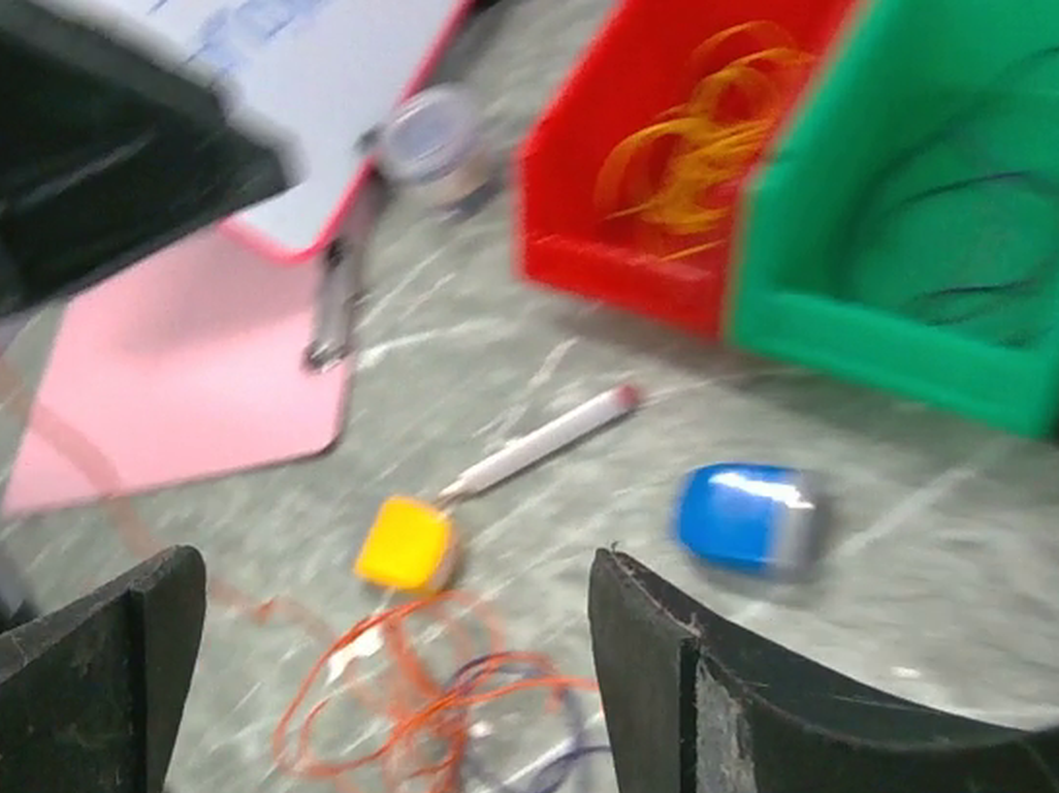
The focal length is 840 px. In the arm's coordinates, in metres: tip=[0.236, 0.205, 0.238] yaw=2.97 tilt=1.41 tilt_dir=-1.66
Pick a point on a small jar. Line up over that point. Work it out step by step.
Small jar: at (433, 154)
Going straight down, the gripper lands at: (700, 769)
Error right in the image ~ -0.084 m
Error up in the image ~ 0.334 m
Image right, in the arm's axes = (cos(yaw), sin(yaw)) = (cos(2.97), sin(2.97)) = (-0.985, 0.171)
Image up, in the arm's axes = (-sin(yaw), cos(yaw)) = (-0.171, -0.985)
Move = error right * image right + error up * image up = -0.084 * (-0.985, 0.171) + 0.334 * (-0.171, -0.985) = (0.026, -0.343) m
New position = tip + move = (0.236, 0.205) + (0.026, -0.343) = (0.262, -0.138) m
Length of the move = sqrt(0.026**2 + (-0.343)**2) = 0.344 m
Lined up to begin with (within 0.02 m)? 0.344 >= 0.02, so no
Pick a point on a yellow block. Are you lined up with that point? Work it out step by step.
Yellow block: at (404, 561)
Going straight down, the gripper lands at: (700, 769)
Error right in the image ~ -0.122 m
Error up in the image ~ 0.104 m
Image right, in the arm's axes = (cos(yaw), sin(yaw)) = (cos(2.97), sin(2.97)) = (-0.985, 0.171)
Image up, in the arm's axes = (-sin(yaw), cos(yaw)) = (-0.171, -0.985)
Move = error right * image right + error up * image up = -0.122 * (-0.985, 0.171) + 0.104 * (-0.171, -0.985) = (0.102, -0.123) m
New position = tip + move = (0.236, 0.205) + (0.102, -0.123) = (0.338, 0.082) m
Length of the move = sqrt(0.102**2 + (-0.123)**2) = 0.160 m
Lined up (within 0.02 m)? 0.160 >= 0.02, so no
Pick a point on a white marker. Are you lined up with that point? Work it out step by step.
White marker: at (615, 402)
Going straight down, the gripper lands at: (700, 769)
Error right in the image ~ -0.010 m
Error up in the image ~ 0.166 m
Image right, in the arm's axes = (cos(yaw), sin(yaw)) = (cos(2.97), sin(2.97)) = (-0.985, 0.171)
Image up, in the arm's axes = (-sin(yaw), cos(yaw)) = (-0.171, -0.985)
Move = error right * image right + error up * image up = -0.010 * (-0.985, 0.171) + 0.166 * (-0.171, -0.985) = (-0.019, -0.165) m
New position = tip + move = (0.236, 0.205) + (-0.019, -0.165) = (0.217, 0.040) m
Length of the move = sqrt((-0.019)**2 + (-0.165)**2) = 0.166 m
Lined up (within 0.02 m)? 0.166 >= 0.02, so no
